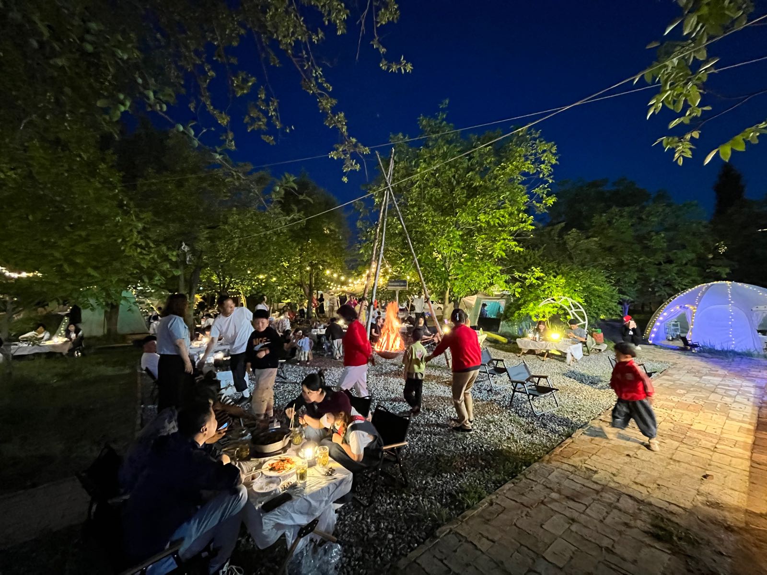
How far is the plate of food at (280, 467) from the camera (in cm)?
299.2
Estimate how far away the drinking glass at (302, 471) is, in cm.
279.9
